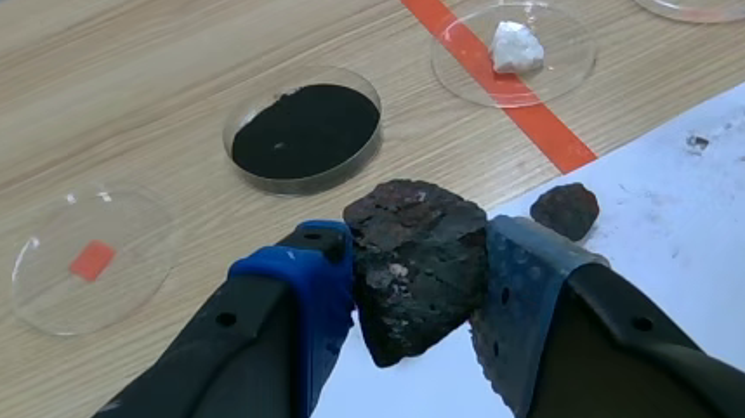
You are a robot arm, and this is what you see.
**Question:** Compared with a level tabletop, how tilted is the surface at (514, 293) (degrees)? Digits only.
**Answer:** 72

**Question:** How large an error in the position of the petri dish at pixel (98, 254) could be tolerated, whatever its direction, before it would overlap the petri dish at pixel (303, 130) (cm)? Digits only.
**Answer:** 4.4

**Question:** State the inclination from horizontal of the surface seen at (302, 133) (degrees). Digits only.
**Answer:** 2

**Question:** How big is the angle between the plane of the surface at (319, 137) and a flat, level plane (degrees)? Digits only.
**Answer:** 2

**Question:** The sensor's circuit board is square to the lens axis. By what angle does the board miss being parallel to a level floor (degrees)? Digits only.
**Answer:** 41

